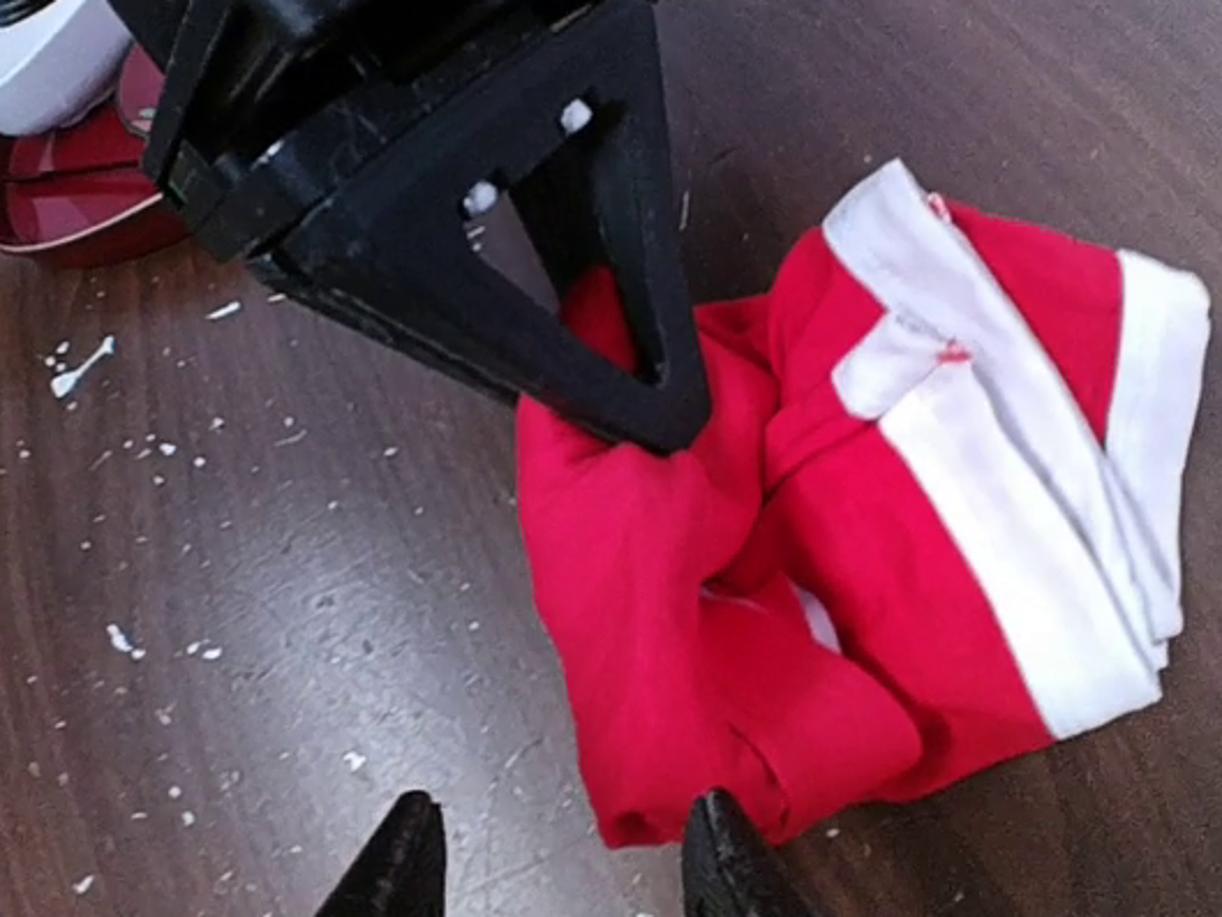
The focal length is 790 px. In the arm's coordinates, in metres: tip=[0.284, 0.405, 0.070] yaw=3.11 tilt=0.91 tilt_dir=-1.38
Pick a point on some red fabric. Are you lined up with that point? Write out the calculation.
Red fabric: at (671, 562)
Where the gripper would land if lowered vertically: (594, 821)
Error right in the image ≈ 0.015 m
Error up in the image ≈ 0.039 m
Image right, in the arm's axes = (cos(yaw), sin(yaw)) = (cos(3.11), sin(3.11)) = (-1.000, 0.032)
Image up, in the arm's axes = (-sin(yaw), cos(yaw)) = (-0.032, -1.000)
Move = error right * image right + error up * image up = 0.015 * (-1.000, 0.032) + 0.039 * (-0.032, -1.000) = (-0.016, -0.039) m
New position = tip + move = (0.284, 0.405) + (-0.016, -0.039) = (0.268, 0.366) m
Distance to move = sqrt((-0.016)^2 + (-0.039)^2) = 0.042 m
Lined up (within 0.02 m)? 0.042 >= 0.02, so no
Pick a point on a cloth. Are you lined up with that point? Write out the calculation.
Cloth: at (902, 573)
Where the gripper would land if lowered vertically: (594, 821)
Error right in the image ≈ 0.053 m
Error up in the image ≈ 0.038 m
Image right, in the arm's axes = (cos(yaw), sin(yaw)) = (cos(3.11), sin(3.11)) = (-1.000, 0.032)
Image up, in the arm's axes = (-sin(yaw), cos(yaw)) = (-0.032, -1.000)
Move = error right * image right + error up * image up = 0.053 * (-1.000, 0.032) + 0.038 * (-0.032, -1.000) = (-0.054, -0.036) m
New position = tip + move = (0.284, 0.405) + (-0.054, -0.036) = (0.230, 0.369) m
Distance to move = sqrt((-0.054)^2 + (-0.036)^2) = 0.065 m
Lined up (within 0.02 m)? 0.065 >= 0.02, so no
